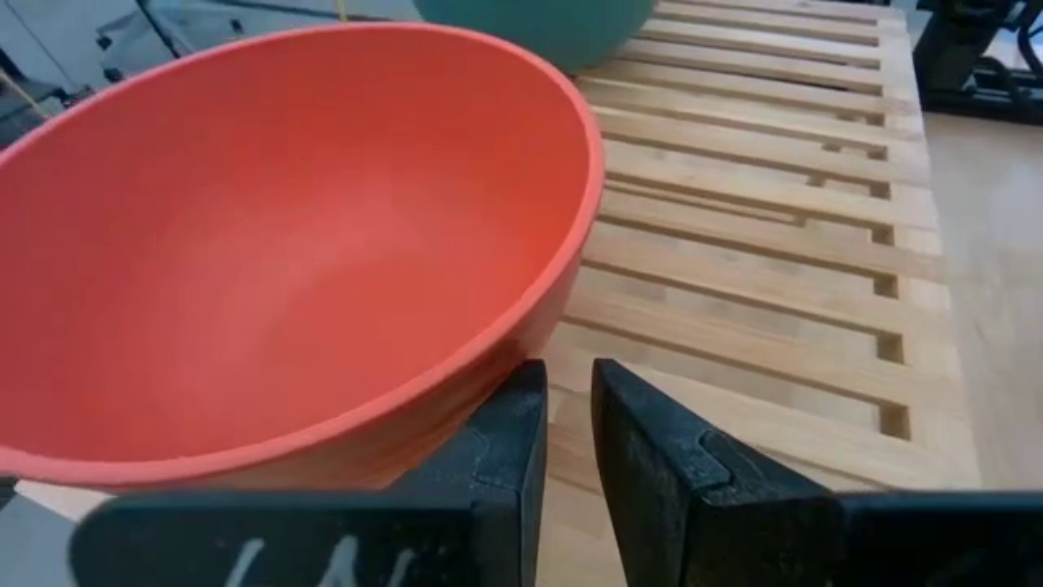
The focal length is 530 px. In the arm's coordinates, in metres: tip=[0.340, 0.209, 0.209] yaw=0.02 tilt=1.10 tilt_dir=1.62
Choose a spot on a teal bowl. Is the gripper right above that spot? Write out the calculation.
Teal bowl: pixel (574, 31)
Where the gripper would land: (575, 480)
Error right in the image ≈ 0.013 m
Error up in the image ≈ 0.188 m
Image right, in the arm's axes = (cos(yaw), sin(yaw)) = (cos(0.02), sin(0.02)) = (1.000, 0.020)
Image up, in the arm's axes = (-sin(yaw), cos(yaw)) = (-0.020, 1.000)
Move = error right × image right + error up × image up = 0.013 × (1.000, 0.020) + 0.188 × (-0.020, 1.000) = (0.009, 0.188) m
New position = tip + move = (0.340, 0.209) + (0.009, 0.188) = (0.349, 0.397) m
Length of the move = √(0.009² + 0.188²) = 0.188 m
Lined up (within 0.02 m)? 0.188 ≥ 0.02, so no
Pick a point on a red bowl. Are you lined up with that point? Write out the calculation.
Red bowl: pixel (299, 217)
Where the gripper would land: (575, 480)
Error right in the image ≈ -0.087 m
Error up in the image ≈ 0.081 m
Image right, in the arm's axes = (cos(yaw), sin(yaw)) = (cos(0.02), sin(0.02)) = (1.000, 0.020)
Image up, in the arm's axes = (-sin(yaw), cos(yaw)) = (-0.020, 1.000)
Move = error right × image right + error up × image up = -0.087 × (1.000, 0.020) + 0.081 × (-0.020, 1.000) = (-0.089, 0.079) m
New position = tip + move = (0.340, 0.209) + (-0.089, 0.079) = (0.251, 0.288) m
Length of the move = √((-0.089)² + 0.079²) = 0.119 m
Lined up (within 0.02 m)? 0.119 ≥ 0.02, so no
